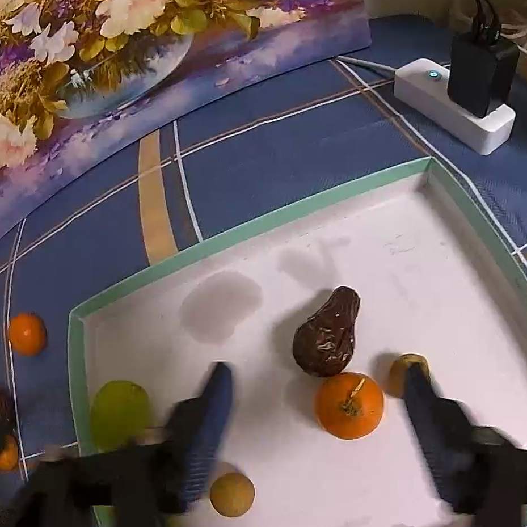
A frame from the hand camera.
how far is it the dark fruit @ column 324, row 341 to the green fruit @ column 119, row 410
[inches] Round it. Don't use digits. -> five inches
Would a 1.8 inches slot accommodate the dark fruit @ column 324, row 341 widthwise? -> yes
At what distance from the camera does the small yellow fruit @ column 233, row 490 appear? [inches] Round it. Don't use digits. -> six inches
